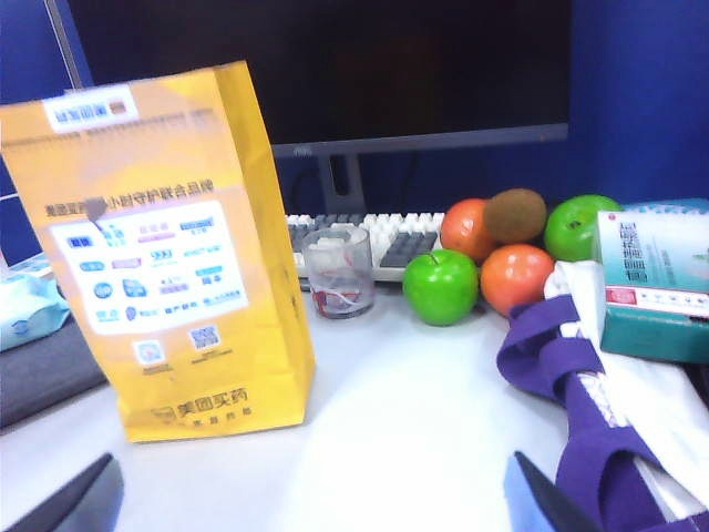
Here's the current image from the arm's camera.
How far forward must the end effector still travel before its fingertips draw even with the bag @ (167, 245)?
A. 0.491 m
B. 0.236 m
B. 0.236 m
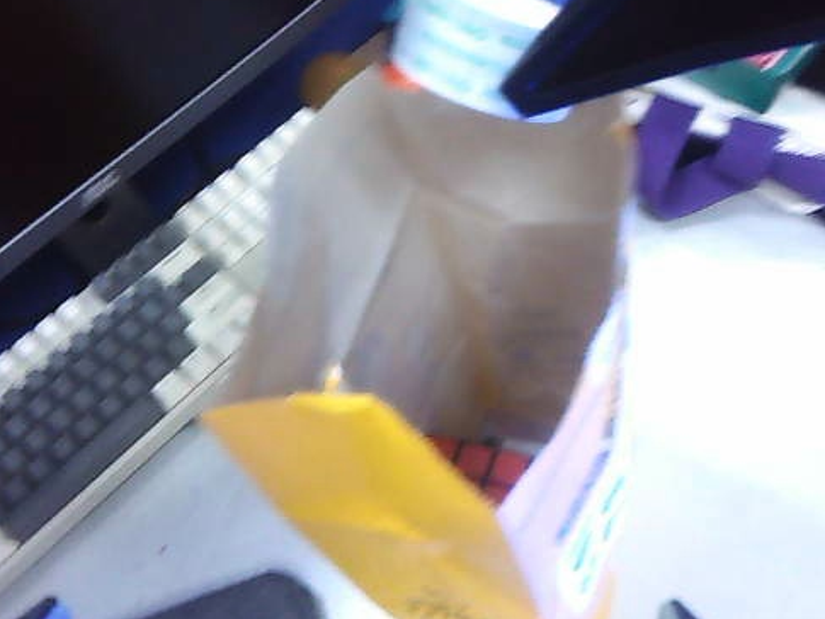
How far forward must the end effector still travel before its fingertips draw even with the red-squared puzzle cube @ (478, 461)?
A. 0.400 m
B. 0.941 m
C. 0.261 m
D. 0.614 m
C. 0.261 m
